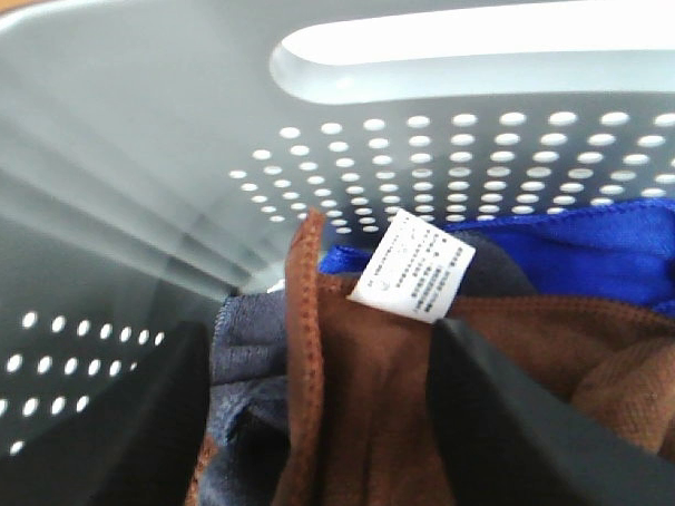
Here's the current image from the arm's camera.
### My camera shows the grey perforated basket located at [130, 142]; should I move up or down in this frame to point straight at it?
up

### End effector frame, image vertical: up or down toward the brown towel located at [374, 397]?
down

### Estimate the left/right move needed to align the gripper with the grey perforated basket located at [130, 142].
left by 43 millimeters

